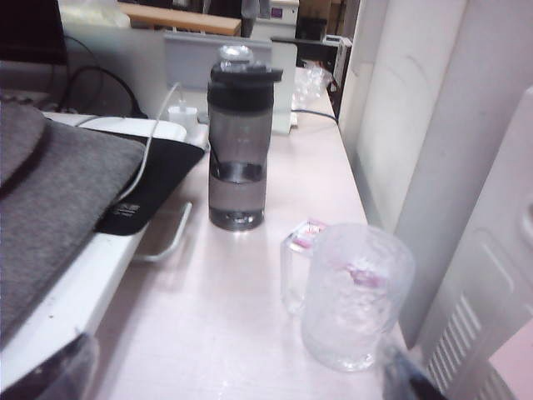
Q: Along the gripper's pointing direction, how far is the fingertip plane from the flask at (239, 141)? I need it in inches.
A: 12.8 inches
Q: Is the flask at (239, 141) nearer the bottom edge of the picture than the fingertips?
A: no
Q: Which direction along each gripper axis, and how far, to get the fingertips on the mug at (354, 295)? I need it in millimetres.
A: 67 millimetres right, then 115 millimetres down, then 145 millimetres forward
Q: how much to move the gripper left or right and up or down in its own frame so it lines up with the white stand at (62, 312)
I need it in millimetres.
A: 140 millimetres left, then 119 millimetres down
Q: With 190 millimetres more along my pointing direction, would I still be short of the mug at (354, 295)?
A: no
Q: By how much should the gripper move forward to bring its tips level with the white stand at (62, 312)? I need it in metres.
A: 0.129 metres
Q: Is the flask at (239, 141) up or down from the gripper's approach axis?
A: down
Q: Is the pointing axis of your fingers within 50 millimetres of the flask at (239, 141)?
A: no
